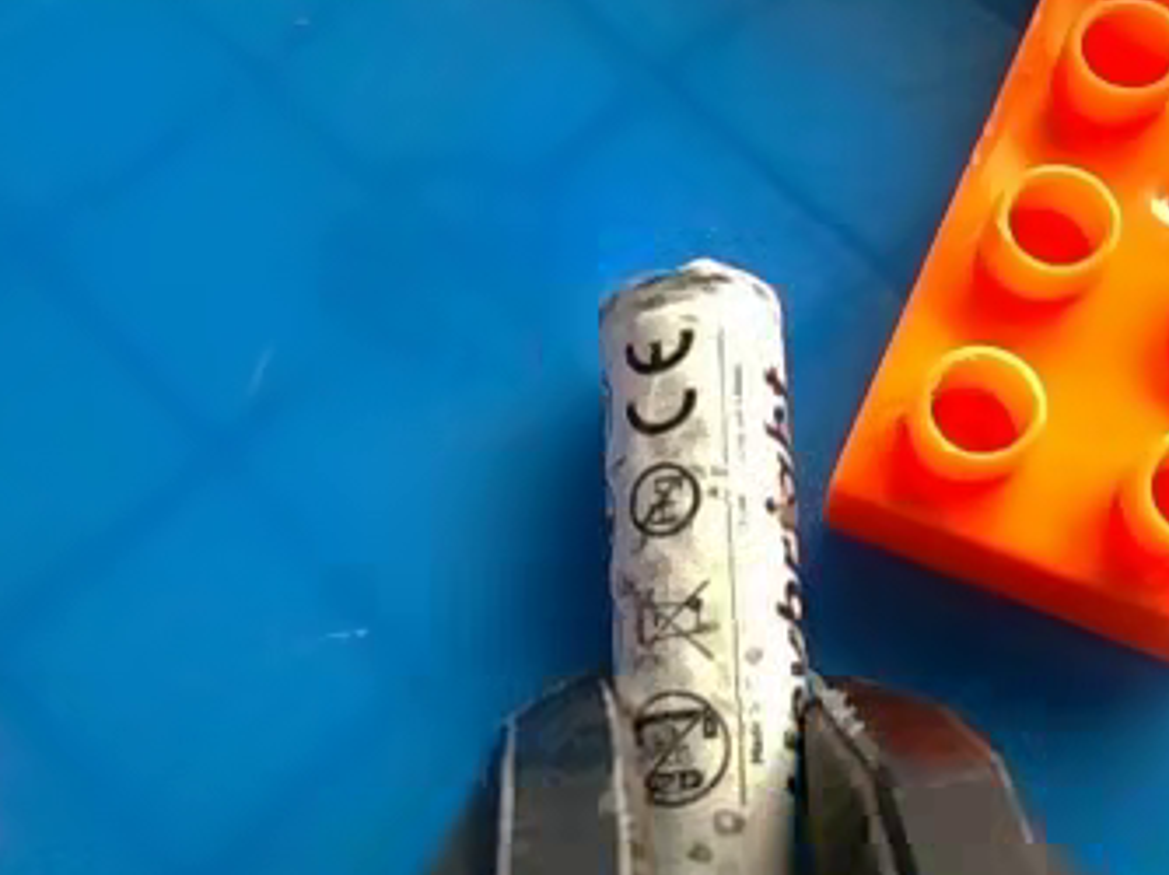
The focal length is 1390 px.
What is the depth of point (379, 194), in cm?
12.5
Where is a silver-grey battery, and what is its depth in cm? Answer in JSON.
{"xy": [708, 645], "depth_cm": 9.0}
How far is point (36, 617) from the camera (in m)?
0.12
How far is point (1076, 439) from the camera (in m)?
0.10
